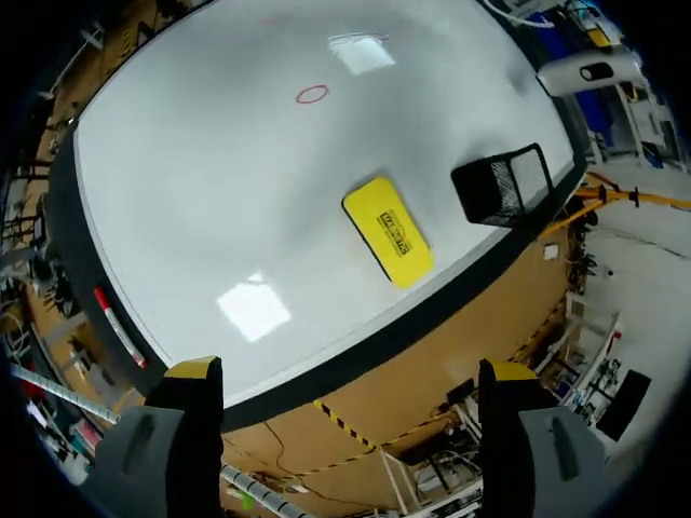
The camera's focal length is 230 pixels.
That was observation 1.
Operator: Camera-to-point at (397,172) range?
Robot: ~9.0 inches
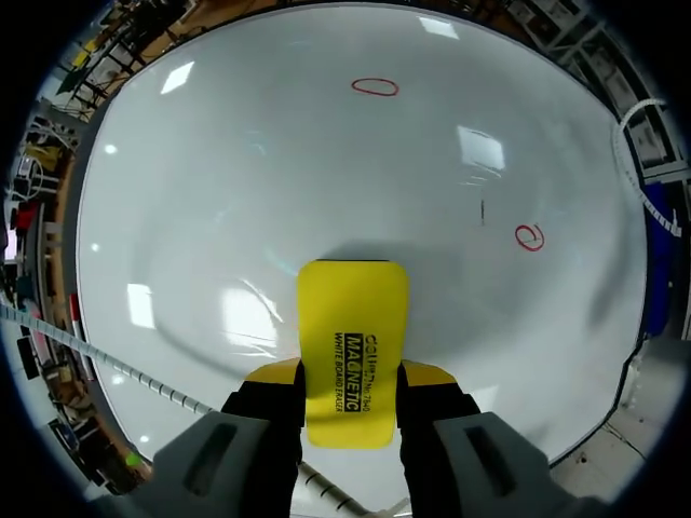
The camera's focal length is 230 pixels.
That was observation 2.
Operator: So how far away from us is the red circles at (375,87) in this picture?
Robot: ~4.7 inches
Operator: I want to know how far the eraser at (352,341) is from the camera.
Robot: ~3.6 inches
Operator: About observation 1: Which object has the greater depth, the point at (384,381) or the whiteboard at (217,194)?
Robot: the point at (384,381)
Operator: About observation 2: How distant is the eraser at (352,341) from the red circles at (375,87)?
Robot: ~6.1 inches
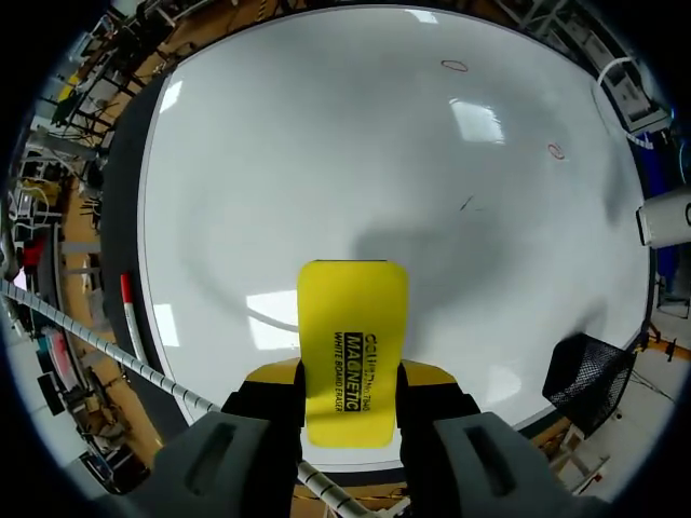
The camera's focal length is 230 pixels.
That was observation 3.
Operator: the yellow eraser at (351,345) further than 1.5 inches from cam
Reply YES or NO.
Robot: YES
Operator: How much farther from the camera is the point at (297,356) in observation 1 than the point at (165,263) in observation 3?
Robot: 2.8 inches
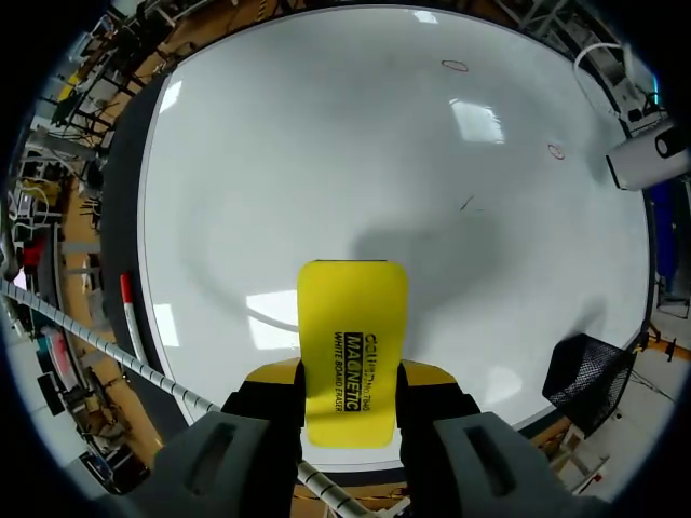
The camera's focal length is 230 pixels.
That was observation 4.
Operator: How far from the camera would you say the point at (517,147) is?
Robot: ~6.2 inches
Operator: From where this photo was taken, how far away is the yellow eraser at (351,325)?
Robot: ~3.6 inches
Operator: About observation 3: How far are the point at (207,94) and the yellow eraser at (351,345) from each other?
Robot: ~11.8 inches
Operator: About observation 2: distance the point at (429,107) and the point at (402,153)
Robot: ~1.8 inches
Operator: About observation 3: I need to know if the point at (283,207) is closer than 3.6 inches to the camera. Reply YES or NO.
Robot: NO
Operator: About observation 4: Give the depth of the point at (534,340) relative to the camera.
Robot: ~6.5 inches
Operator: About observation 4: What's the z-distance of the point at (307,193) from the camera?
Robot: ~6.6 inches
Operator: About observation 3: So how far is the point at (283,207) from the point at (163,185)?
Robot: ~6.3 inches
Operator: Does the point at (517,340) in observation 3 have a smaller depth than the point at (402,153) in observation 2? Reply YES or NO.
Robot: NO
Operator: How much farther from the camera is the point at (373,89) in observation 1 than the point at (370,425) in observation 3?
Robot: 4.4 inches
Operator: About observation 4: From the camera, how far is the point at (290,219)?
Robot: ~6.7 inches
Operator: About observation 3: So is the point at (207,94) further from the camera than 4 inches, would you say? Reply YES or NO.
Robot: YES
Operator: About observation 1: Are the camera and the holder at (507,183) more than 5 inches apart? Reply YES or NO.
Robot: YES
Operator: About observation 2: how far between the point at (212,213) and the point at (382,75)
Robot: ~5.9 inches
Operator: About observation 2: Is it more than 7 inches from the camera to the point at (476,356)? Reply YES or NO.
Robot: NO
